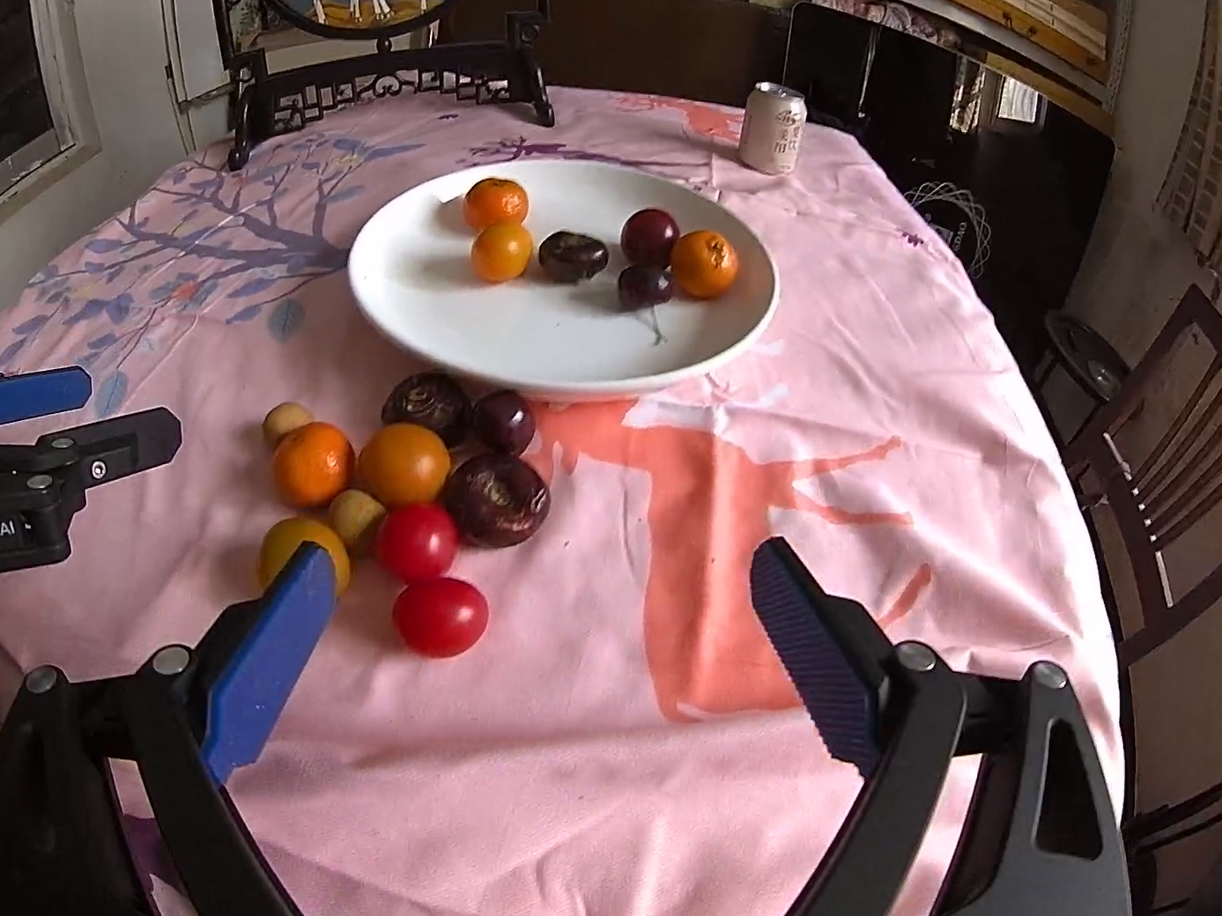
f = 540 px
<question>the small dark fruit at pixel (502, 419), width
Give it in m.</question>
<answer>0.027</answer>
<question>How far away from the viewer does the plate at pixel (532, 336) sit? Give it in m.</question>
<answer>0.292</answer>
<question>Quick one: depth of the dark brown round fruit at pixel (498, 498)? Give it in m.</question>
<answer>0.206</answer>
